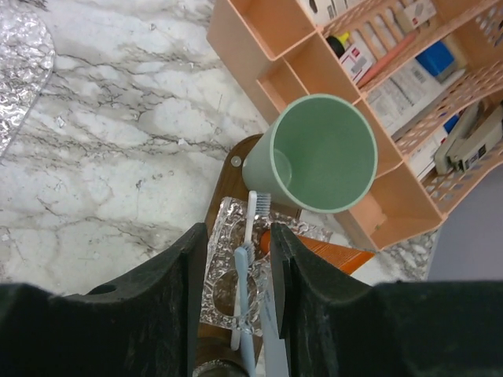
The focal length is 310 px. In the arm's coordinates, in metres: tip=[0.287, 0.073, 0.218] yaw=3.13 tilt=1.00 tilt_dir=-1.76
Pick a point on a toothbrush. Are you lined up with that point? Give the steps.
Toothbrush: pixel (241, 257)
Spot straight below the gripper: (195, 223)
Gap right in the picture ≈ 0.023 m
Gap up in the picture ≈ -0.025 m
Picture right, in the arm's axes = (cos(yaw), sin(yaw)) = (cos(3.13), sin(3.13)) = (-1.000, 0.012)
Picture up, in the arm's axes = (-sin(yaw), cos(yaw)) = (-0.012, -1.000)
Move = gap right × picture right + gap up × picture up = 0.023 × (-1.000, 0.012) + (-0.025) × (-0.012, -1.000) = (-0.023, 0.025) m
New position = tip + move = (0.287, 0.073) + (-0.023, 0.025) = (0.264, 0.098) m
Length of the move = √((-0.023)² + 0.025²) = 0.034 m
Lined up (within 0.02 m)? 0.034 ≥ 0.02, so no
